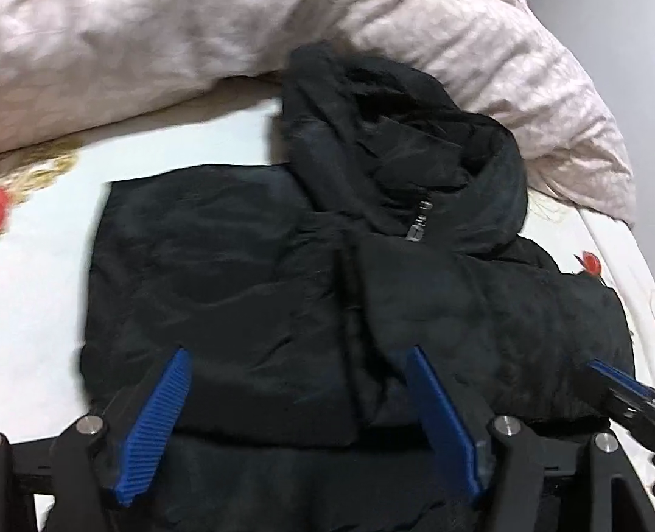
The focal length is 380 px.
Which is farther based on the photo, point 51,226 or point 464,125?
point 464,125

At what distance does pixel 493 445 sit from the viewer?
7.0 centimetres

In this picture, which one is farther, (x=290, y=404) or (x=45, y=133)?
(x=45, y=133)

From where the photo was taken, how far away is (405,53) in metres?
0.403

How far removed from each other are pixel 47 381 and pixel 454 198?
361 millimetres

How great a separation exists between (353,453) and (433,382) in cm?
12.8

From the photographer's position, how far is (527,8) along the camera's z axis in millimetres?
634

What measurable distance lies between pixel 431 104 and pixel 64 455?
0.466m

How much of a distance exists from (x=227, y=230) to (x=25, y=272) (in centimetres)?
15.8

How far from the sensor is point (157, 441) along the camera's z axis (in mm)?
79

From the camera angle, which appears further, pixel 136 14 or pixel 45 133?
pixel 45 133

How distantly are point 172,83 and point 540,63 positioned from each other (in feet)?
1.700

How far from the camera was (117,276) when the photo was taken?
0.186 metres

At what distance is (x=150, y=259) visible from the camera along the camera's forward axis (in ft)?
0.630

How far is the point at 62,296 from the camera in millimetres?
207

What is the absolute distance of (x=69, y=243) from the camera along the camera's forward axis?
9.06 inches

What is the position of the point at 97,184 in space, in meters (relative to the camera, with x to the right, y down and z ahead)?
(-0.193, -0.068, 0.268)

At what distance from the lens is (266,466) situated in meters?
0.172

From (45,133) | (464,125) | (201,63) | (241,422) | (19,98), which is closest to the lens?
(241,422)

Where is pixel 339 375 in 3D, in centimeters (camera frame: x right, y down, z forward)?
(0.7, 6.1, 20.1)

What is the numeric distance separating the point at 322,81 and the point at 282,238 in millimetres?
188

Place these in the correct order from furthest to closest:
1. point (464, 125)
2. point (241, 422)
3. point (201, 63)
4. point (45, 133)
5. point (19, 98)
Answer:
point (464, 125), point (201, 63), point (45, 133), point (19, 98), point (241, 422)

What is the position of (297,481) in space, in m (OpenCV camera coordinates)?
(-0.013, 0.114, 0.174)
